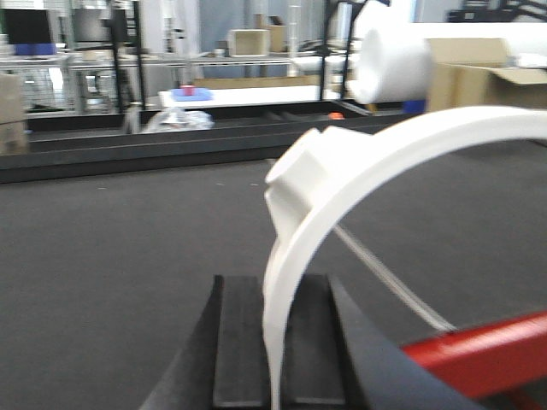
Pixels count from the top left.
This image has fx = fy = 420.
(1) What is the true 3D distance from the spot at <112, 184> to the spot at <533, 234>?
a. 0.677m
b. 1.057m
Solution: b
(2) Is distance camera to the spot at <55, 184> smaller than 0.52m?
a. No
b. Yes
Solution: a
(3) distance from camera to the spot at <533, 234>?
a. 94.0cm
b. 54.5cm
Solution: a
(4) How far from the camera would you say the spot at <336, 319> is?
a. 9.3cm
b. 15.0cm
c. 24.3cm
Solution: a
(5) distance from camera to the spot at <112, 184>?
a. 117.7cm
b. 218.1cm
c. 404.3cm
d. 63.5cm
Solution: a
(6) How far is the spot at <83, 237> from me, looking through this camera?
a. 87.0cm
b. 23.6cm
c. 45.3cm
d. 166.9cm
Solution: a
